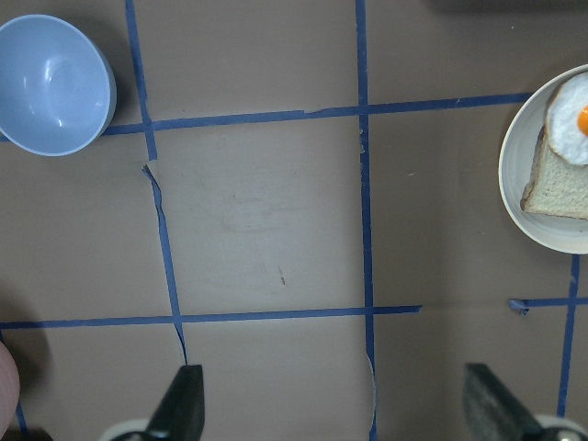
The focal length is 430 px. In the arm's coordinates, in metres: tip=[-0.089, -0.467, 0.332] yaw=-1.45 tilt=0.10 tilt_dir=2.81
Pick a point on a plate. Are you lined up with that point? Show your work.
Plate: at (564, 234)
Where the gripper would land: (322, 211)
Gap right in the picture ≈ 0.267 m
Gap up in the picture ≈ -0.027 m
Picture right, in the arm's axes = (cos(yaw), sin(yaw)) = (cos(-1.45), sin(-1.45)) = (0.121, -0.993)
Picture up, in the arm's axes = (-sin(yaw), cos(yaw)) = (0.993, 0.121)
Move = gap right × picture right + gap up × picture up = 0.267 × (0.121, -0.993) + (-0.027) × (0.993, 0.121) = (0.005, -0.268) m
Target = tip + move = (-0.089, -0.467) + (0.005, -0.268) = (-0.084, -0.735) m
Distance to move = √(0.005² + (-0.268)²) = 0.268 m
Lined up (within 0.02 m)? 0.268 ≥ 0.02, so no
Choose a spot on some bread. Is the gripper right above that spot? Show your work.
Bread: at (556, 190)
Where the gripper would land: (322, 211)
Gap right in the picture ≈ 0.248 m
Gap up in the picture ≈ 0.023 m
Picture right, in the arm's axes = (cos(yaw), sin(yaw)) = (cos(-1.45), sin(-1.45)) = (0.121, -0.993)
Picture up, in the arm's axes = (-sin(yaw), cos(yaw)) = (0.993, 0.121)
Move = gap right × picture right + gap up × picture up = 0.248 × (0.121, -0.993) + 0.023 × (0.993, 0.121) = (0.053, -0.243) m
Target = tip + move = (-0.089, -0.467) + (0.053, -0.243) = (-0.036, -0.710) m
Distance to move = √(0.053² + (-0.243)²) = 0.249 m
Lined up (within 0.02 m)? 0.249 ≥ 0.02, so no
